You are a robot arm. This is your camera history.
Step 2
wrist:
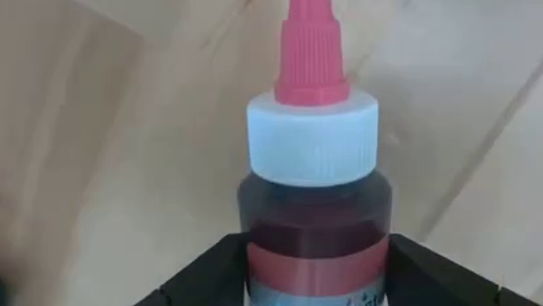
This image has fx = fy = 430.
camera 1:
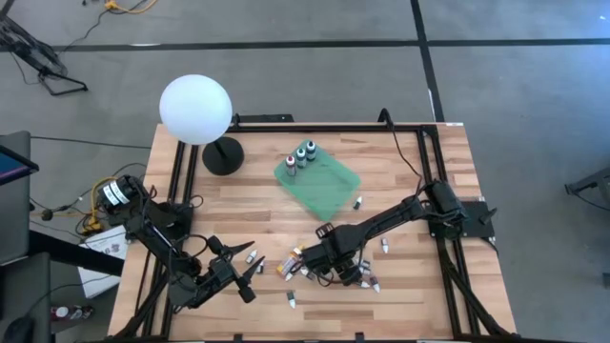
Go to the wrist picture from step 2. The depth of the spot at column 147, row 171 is 11.9 cm.
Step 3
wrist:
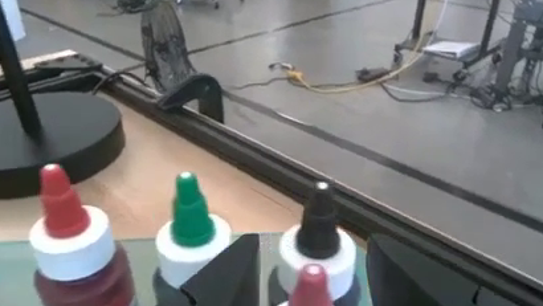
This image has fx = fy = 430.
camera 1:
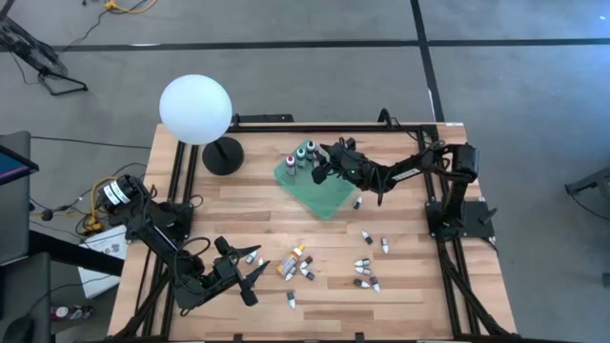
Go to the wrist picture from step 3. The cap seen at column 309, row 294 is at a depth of 11.0 cm.
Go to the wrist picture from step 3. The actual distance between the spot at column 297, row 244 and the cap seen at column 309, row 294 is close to 3.9 cm.
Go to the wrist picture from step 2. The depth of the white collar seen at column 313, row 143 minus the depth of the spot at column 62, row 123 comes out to -3.1 cm.
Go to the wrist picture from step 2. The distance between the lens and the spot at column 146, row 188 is 12.1 cm.
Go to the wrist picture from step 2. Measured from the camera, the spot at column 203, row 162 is 11.9 cm away.
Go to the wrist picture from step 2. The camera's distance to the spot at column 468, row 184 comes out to 12.4 cm.
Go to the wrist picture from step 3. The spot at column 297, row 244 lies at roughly 14.8 cm from the camera.
